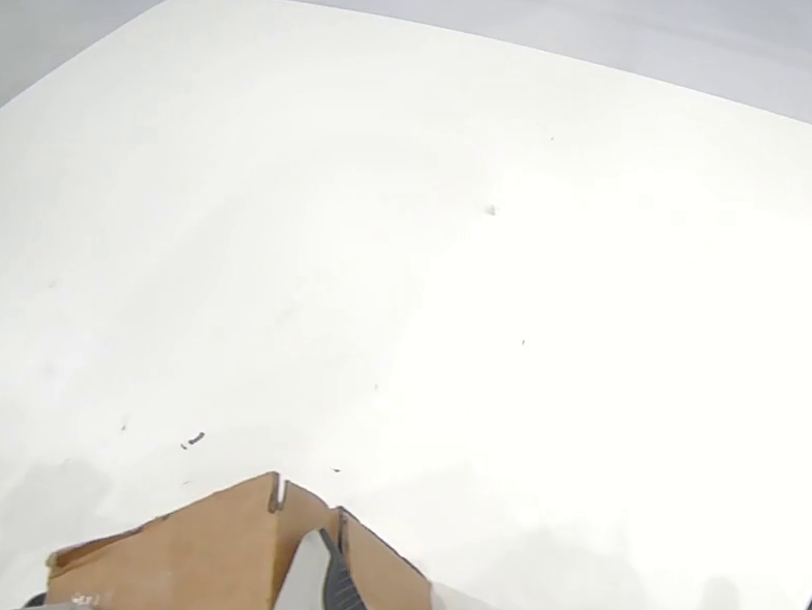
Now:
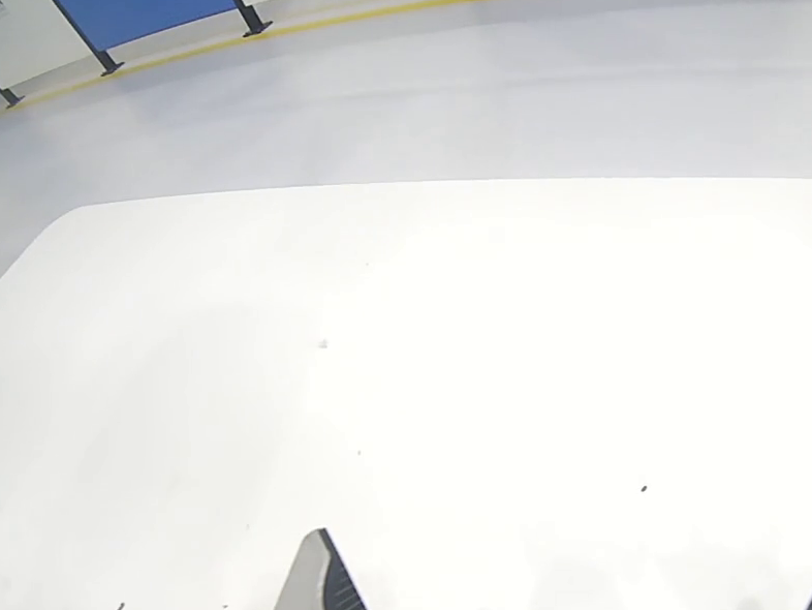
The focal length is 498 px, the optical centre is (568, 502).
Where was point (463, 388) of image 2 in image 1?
[657, 306]
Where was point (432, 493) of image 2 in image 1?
[609, 412]
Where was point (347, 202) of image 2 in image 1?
[536, 65]
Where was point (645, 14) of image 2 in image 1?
out of view
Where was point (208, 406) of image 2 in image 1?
[340, 239]
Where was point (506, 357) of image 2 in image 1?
[711, 287]
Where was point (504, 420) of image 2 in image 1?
[703, 355]
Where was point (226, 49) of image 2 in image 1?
out of view
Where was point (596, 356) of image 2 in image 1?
out of view
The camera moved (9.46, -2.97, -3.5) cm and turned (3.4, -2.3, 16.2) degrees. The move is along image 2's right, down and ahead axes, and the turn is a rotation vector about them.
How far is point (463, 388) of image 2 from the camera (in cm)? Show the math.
Match in image 1: (657, 306)
Lens distortion: small
Without the rotation = (657, 306) rotated by (-3.4, 2.3, -16.2) degrees = (622, 319)
Shift in x = 622 - 463 = 159 px
Pixels from centre = 622 - 568 = 54 px
Depth = (focal length * move right - pixels from centre * move ahead) / shift = (498 * 9.46 - 54 * (-3.5)) / 159 = (4711.08 - (-189)) / 159 = 4900.08 / 159 = 30.8 cm
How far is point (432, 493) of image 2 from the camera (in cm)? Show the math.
Match in image 1: (609, 412)
Lens distortion: small
Without the rotation = (609, 412) rotated by (-3.4, 2.3, -16.2) degrees = (606, 431)
Shift in x = 606 - 432 = 174 px
Pixels from centre = 606 - 568 = 38 px
Depth = (focal length * move right - pixels from centre * move ahead) / shift = (498 * 9.46 - 38 * (-3.5)) / 174 = (4711.08 - (-133)) / 174 = 4844.08 / 174 = 27.8 cm
